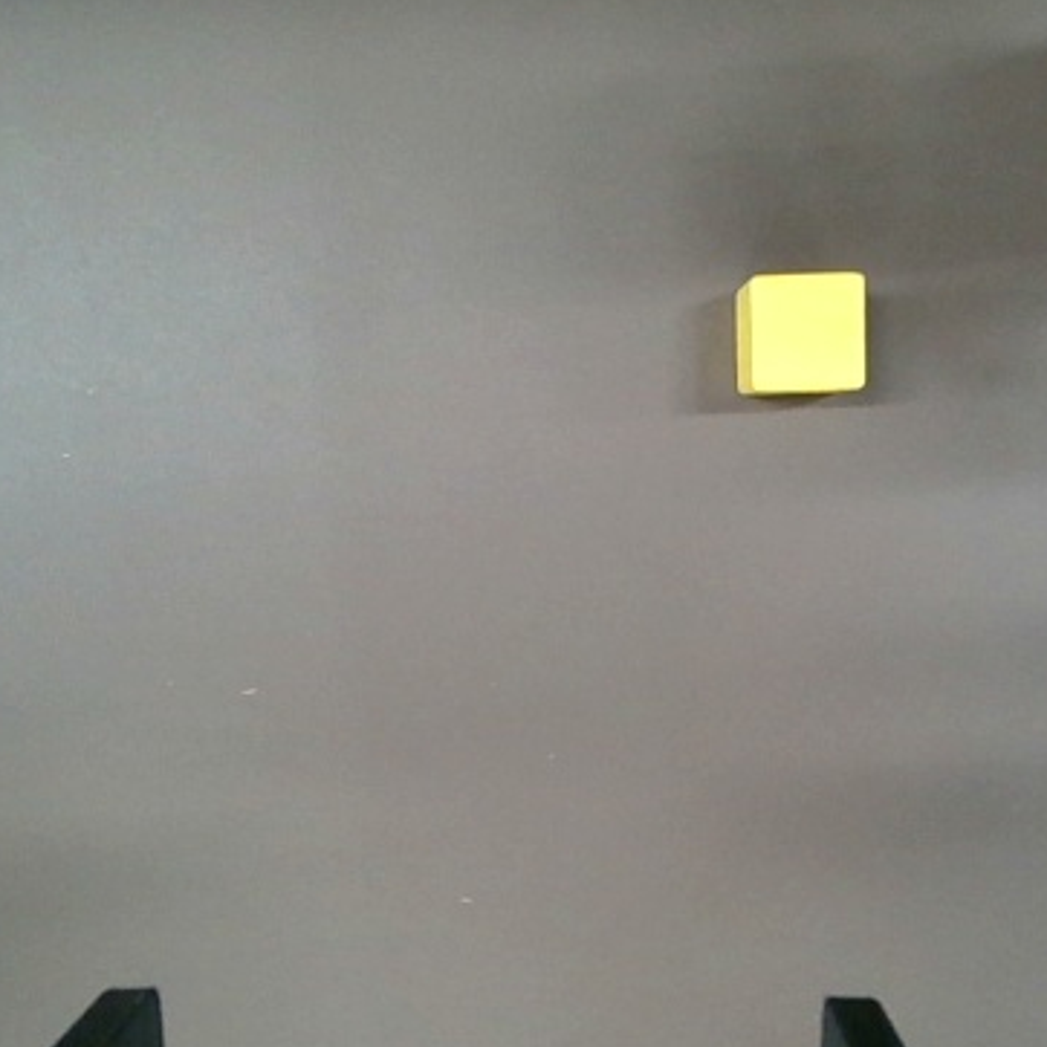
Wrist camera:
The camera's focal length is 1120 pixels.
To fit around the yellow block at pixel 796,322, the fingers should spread 0.05 m.
